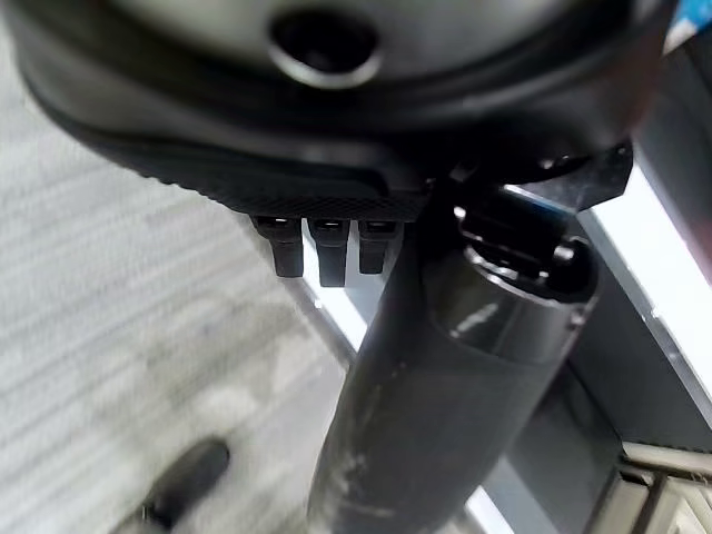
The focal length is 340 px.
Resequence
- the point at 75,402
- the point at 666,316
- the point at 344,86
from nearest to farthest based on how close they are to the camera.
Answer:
the point at 344,86 < the point at 666,316 < the point at 75,402

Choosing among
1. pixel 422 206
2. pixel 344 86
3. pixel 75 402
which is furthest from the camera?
pixel 75 402

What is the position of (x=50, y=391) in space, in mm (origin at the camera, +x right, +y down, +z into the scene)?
(-466, 161, 485)

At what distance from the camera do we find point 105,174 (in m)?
0.568

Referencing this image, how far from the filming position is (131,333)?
0.533 m

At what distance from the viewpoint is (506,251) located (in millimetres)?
62

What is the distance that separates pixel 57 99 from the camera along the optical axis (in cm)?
5.0

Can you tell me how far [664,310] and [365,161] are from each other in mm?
230

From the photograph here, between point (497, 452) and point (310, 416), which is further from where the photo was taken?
point (310, 416)

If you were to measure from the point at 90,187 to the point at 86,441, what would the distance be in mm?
396

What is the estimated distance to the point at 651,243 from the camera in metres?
0.193

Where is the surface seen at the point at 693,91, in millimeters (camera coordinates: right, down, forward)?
(222, -130, 229)

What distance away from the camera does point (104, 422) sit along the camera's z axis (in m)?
0.497

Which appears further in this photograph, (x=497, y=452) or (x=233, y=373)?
(x=233, y=373)

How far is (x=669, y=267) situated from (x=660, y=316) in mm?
31

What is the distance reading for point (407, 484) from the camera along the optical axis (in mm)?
81

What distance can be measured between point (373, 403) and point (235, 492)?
586 millimetres

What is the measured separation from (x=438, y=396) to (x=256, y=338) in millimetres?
567

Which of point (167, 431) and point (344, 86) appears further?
point (167, 431)

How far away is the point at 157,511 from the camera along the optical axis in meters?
0.492

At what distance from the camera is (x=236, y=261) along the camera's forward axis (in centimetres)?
60.6

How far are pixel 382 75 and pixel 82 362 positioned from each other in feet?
2.135

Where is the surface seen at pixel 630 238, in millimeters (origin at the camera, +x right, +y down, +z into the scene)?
(149, -24, 195)
